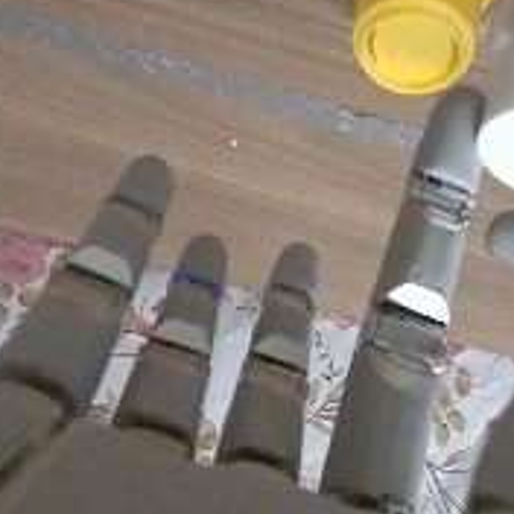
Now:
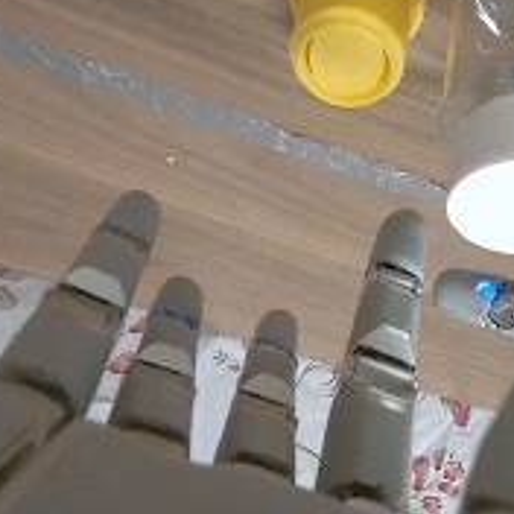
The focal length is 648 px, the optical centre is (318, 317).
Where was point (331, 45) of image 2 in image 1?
[395, 34]
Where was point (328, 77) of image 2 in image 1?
[392, 65]
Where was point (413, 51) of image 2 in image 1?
[484, 26]
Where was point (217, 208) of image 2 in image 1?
[282, 187]
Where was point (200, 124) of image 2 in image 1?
[261, 108]
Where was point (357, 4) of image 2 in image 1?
out of view
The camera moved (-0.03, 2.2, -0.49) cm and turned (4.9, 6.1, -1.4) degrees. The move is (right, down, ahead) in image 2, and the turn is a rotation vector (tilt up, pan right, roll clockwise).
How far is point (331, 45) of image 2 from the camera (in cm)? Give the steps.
Same point in image 1: (395, 34)
Lens distortion: small, but non-square pixels can throw off triangulation
Depth ≈ 24.0 cm
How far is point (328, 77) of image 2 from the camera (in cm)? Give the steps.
Same point in image 1: (392, 65)
Lens distortion: small, but non-square pixels can throw off triangulation
Depth ≈ 25.2 cm
